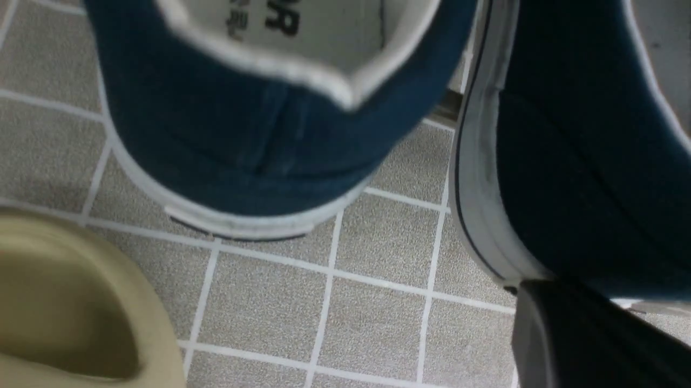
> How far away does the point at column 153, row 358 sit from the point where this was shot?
0.164 m
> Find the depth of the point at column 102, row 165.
0.192 m
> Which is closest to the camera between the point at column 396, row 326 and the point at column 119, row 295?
the point at column 119, row 295
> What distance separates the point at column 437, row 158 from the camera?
0.233 m
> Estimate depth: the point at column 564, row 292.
0.107 m
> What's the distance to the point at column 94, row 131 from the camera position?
0.193 m
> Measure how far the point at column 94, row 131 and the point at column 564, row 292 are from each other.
0.176 m
